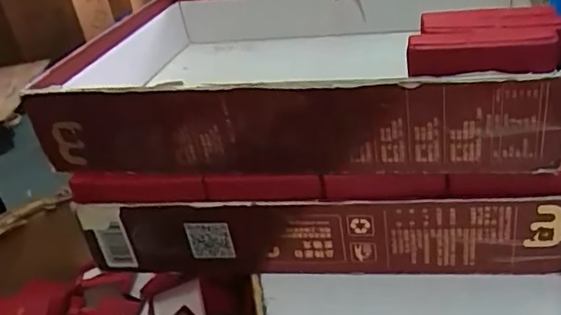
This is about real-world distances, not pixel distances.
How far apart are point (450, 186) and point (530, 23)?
0.400 ft

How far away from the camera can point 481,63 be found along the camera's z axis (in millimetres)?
334

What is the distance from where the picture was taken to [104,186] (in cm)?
45.9

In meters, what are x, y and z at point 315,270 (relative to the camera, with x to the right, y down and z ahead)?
(0.029, 0.092, 0.458)

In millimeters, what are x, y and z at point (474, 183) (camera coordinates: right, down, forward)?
(136, 19, 383)

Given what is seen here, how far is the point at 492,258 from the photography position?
0.417 metres

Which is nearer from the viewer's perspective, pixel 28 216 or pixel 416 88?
pixel 416 88

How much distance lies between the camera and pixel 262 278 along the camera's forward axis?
470 millimetres

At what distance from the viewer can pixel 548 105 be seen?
1.112 feet

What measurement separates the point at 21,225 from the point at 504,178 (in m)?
1.002

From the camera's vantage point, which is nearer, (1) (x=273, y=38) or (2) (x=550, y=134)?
(2) (x=550, y=134)

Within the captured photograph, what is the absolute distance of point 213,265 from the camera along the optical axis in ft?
1.592

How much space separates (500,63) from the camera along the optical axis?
0.330m

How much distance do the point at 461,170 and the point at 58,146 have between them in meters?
0.314

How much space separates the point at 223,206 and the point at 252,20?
1.017 ft

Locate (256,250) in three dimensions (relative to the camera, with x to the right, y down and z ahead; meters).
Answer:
(-0.019, 0.076, 0.461)

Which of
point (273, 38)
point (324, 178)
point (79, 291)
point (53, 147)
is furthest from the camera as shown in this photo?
point (79, 291)

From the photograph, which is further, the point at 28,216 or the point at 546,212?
the point at 28,216

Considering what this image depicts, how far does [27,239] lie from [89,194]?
0.762 meters

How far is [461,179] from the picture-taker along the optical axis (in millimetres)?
382

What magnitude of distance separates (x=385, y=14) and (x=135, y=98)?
33.9 centimetres

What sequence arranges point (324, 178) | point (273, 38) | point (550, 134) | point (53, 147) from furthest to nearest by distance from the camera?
point (273, 38), point (53, 147), point (324, 178), point (550, 134)

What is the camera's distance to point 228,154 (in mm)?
434
